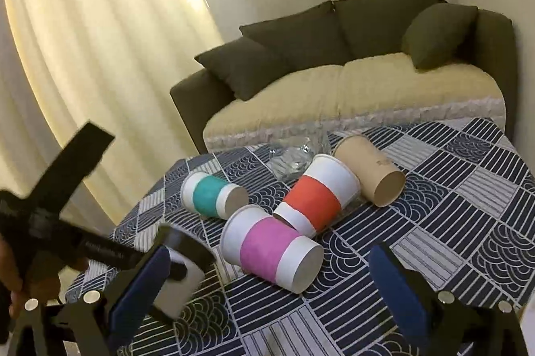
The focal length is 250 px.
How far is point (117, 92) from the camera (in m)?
0.92
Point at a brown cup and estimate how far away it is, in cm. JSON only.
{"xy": [381, 178], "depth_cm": 25.5}
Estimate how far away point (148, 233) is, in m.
0.44
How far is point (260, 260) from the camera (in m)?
0.23
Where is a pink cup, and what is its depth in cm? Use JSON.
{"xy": [258, 243], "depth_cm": 23.3}
